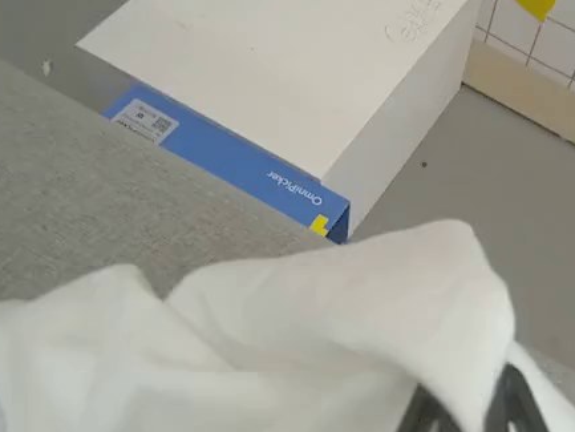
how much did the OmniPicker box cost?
Can't tell from the photo.
More than 1000 mm between the camera and the point at (351,4)? Reply YES or NO.
NO
What's the camera's distance to the point at (315,161), in mm? Just the number.
520
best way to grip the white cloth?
Pinch a raised fold and lift gently.
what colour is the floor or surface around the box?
Plain grey.
